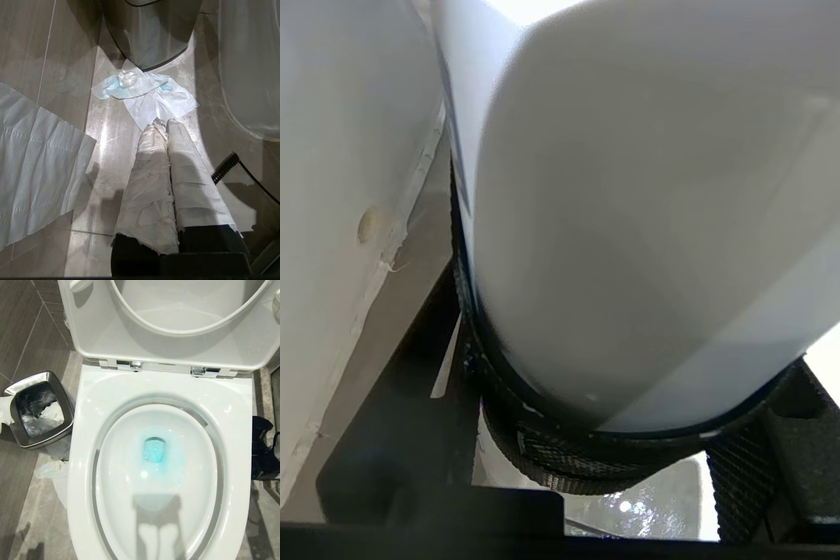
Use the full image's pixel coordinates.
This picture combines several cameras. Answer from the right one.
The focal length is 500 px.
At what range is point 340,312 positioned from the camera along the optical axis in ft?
0.75

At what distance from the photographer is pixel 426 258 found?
0.26 m

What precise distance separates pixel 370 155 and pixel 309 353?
0.306ft

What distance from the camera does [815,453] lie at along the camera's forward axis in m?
0.08

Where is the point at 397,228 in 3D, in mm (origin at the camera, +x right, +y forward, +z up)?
(-86, 261, 27)

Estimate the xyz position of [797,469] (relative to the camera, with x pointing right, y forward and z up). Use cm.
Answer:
(3.5, 7.4, -2.8)

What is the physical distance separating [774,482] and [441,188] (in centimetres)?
24.0

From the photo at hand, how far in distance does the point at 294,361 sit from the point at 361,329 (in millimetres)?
41

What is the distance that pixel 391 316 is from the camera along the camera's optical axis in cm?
24.6

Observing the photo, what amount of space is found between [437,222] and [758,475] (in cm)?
22.1

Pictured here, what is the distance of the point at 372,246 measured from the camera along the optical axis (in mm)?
243

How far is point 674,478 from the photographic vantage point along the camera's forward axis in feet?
0.78

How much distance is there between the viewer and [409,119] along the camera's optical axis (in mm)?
252

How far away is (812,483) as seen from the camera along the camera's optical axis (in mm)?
72

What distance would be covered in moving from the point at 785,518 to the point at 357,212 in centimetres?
20.9

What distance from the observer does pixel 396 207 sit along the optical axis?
0.847 ft

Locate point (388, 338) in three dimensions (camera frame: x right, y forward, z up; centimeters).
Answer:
(-8.5, 24.3, -2.9)
